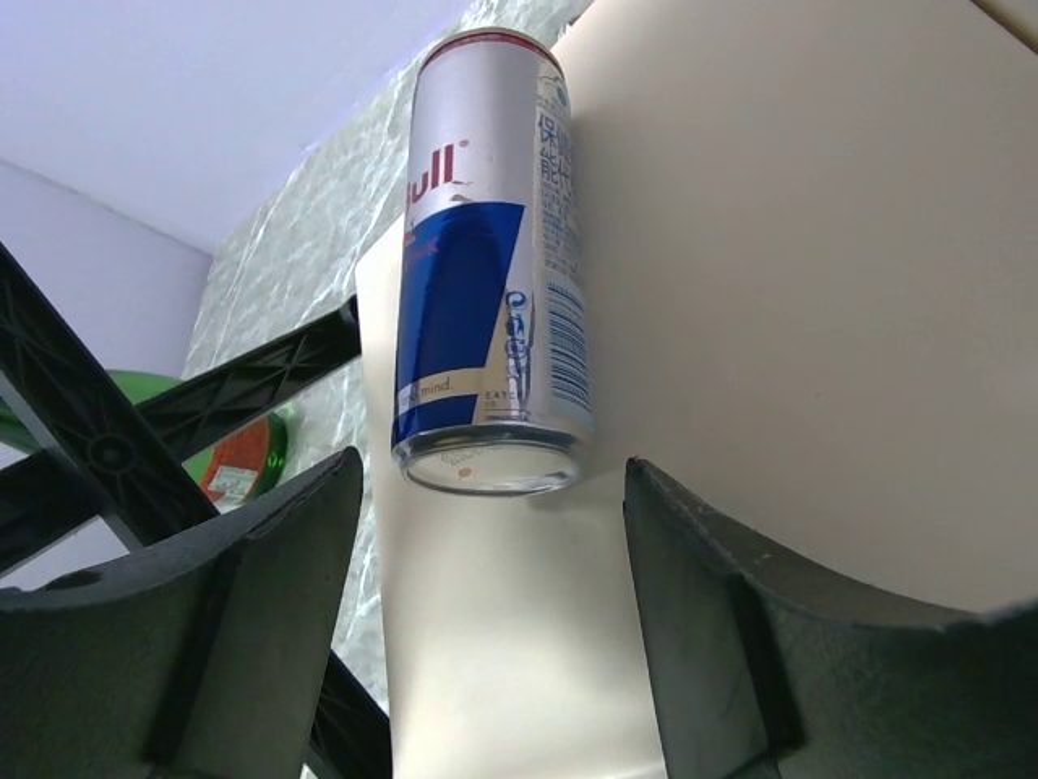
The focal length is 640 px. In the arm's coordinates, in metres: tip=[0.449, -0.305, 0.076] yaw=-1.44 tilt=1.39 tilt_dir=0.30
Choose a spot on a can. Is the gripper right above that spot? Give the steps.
Can: at (492, 404)
Spot straight below the gripper: (491, 469)
Error right in the picture ≈ 0.013 m
Error up in the picture ≈ 0.008 m
Picture right, in the arm's axes = (cos(yaw), sin(yaw)) = (cos(-1.44), sin(-1.44)) = (0.130, -0.991)
Picture up, in the arm's axes = (-sin(yaw), cos(yaw)) = (0.991, 0.130)
Move = error right × picture right + error up × picture up = 0.013 × (0.130, -0.991) + 0.008 × (0.991, 0.130) = (0.010, -0.012) m
Target = tip + move = (0.449, -0.305) + (0.010, -0.012) = (0.459, -0.317) m
Length of the move = √(0.010² + (-0.012)²) = 0.016 m
Lined up (within 0.02 m)? 0.016 < 0.02, so yes
